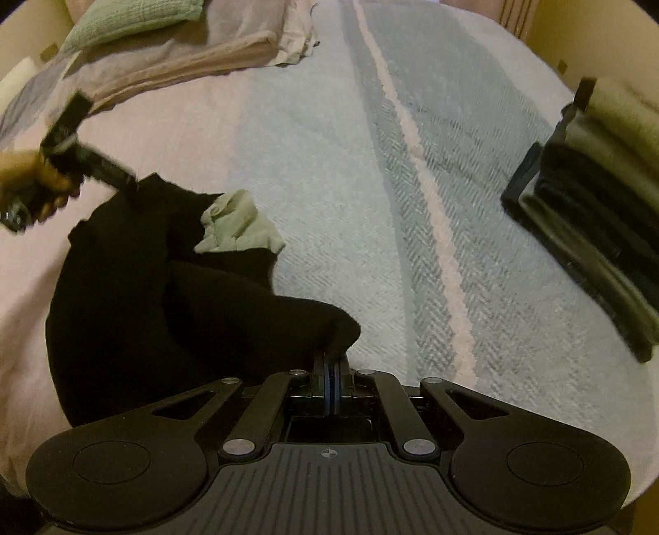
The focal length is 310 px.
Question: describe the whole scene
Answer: The view looks over a bed with a striped cover in pale pink, grey and white, with a green pillow and a folded blanket at the far end. A crumpled black cloth lies on the left with a smaller light greenish piece of fabric on it, and a second gripper with a hand behind it reaches in from the left. A pile of folded dark and olive-toned fabric sits on the right, and the dark gripper fills the bottom of the frame.

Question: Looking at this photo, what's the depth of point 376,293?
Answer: 13.0 in

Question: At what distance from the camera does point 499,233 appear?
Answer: 14.2 in

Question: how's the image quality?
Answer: Soft and a bit blurry, warm indoor light

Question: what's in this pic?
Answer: A gripper holds a piece of black fabric above a bed, with a stack of folded dark and olive-toned cloth items off to the right.

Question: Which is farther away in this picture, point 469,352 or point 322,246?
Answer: point 322,246

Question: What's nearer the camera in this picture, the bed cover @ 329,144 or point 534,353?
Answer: point 534,353

